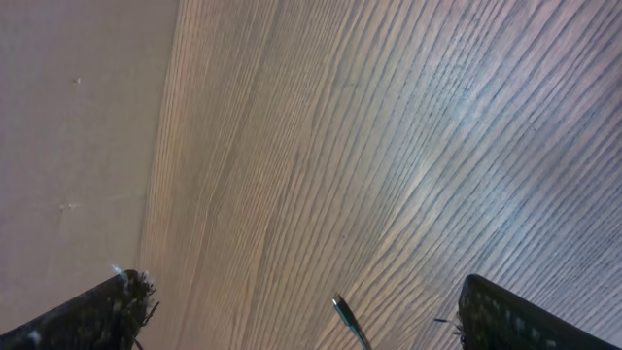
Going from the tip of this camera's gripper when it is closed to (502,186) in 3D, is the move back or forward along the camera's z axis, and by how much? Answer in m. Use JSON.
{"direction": "forward", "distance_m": 0.138}

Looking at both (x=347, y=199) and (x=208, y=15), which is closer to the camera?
(x=347, y=199)

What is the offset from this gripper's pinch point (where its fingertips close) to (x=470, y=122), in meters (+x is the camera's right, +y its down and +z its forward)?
(0.124, -0.074, 0.143)

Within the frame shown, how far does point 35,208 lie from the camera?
422 millimetres

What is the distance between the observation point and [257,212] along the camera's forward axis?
1.279 ft

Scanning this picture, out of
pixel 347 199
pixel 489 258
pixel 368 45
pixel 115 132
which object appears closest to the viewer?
pixel 489 258

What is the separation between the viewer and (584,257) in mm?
211

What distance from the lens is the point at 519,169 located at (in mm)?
225

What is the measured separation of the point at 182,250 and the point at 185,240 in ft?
0.068

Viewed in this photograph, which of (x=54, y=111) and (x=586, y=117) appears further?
(x=54, y=111)

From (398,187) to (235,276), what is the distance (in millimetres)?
271

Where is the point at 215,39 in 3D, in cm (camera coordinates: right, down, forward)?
(-11.4, -16.5, 38.6)

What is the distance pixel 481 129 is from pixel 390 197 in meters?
0.093

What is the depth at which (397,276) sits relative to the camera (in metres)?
0.293

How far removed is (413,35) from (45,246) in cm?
56.1

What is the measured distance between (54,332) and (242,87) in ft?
1.114

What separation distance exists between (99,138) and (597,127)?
532 millimetres

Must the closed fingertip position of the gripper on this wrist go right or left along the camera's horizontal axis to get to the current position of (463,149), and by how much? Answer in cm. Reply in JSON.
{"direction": "right", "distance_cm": 12.1}

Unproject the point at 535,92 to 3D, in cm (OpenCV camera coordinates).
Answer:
(15.5, -5.5, 21.2)

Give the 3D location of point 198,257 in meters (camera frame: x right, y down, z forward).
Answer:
(-0.167, 0.127, 0.479)

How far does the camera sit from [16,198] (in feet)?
1.308

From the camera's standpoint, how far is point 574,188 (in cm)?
20.8

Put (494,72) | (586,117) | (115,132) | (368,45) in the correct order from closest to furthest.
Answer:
(586,117) → (494,72) → (368,45) → (115,132)

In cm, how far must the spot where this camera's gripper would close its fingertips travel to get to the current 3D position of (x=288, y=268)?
29.0

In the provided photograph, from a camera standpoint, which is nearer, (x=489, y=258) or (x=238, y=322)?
(x=489, y=258)

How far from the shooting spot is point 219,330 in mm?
477

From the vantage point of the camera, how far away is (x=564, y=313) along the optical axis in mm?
222
